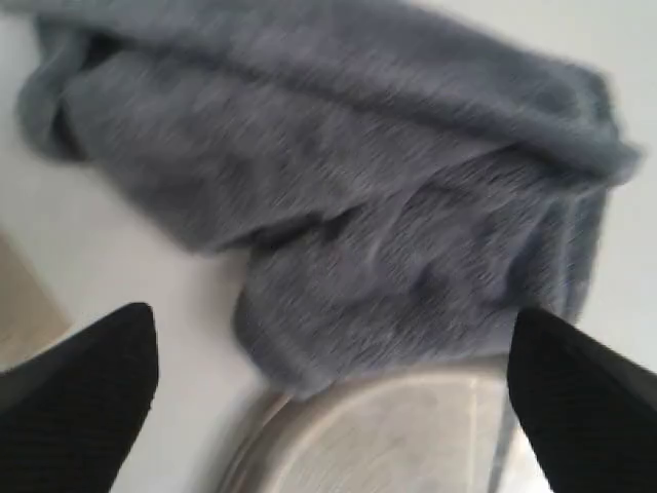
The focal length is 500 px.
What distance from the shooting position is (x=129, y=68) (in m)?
0.225

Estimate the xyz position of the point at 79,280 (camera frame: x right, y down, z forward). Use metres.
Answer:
(-0.138, 0.030, 0.284)

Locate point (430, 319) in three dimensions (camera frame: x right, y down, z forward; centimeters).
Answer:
(5.1, 4.7, 25.2)

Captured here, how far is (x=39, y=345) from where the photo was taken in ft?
0.903

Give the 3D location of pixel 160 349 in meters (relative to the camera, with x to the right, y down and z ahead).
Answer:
(-0.090, 0.067, 0.275)

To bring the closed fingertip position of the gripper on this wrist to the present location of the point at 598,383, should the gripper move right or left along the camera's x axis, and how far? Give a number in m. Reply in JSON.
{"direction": "right", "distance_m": 0.044}

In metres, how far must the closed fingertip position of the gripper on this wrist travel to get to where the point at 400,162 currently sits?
0.101

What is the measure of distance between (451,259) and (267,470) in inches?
5.52

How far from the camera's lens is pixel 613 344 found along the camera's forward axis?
27.0 centimetres

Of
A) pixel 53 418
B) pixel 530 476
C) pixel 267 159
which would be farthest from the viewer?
pixel 530 476

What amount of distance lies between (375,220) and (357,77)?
75 mm

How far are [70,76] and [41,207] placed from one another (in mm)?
96

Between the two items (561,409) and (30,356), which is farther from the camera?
(30,356)

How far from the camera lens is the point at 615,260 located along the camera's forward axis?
0.279 m

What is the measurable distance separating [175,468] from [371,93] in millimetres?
212

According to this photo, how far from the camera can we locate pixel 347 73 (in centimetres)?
19.0

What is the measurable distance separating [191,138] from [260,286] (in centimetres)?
8.5

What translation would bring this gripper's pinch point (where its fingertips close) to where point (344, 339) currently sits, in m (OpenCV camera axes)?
(0.007, 0.025, 0.143)

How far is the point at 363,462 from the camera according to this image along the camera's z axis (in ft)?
0.854

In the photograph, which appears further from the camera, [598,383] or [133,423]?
[133,423]

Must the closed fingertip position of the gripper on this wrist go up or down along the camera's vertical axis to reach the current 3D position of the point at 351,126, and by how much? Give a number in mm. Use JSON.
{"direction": "up", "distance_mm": 72}

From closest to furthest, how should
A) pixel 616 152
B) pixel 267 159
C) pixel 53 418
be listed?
pixel 53 418 < pixel 616 152 < pixel 267 159

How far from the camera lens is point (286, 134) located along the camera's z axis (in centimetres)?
20.6

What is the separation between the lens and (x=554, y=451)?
0.331 feet

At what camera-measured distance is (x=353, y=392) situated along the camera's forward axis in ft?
0.855

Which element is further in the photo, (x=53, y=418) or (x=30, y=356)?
(x=30, y=356)

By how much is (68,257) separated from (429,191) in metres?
0.202
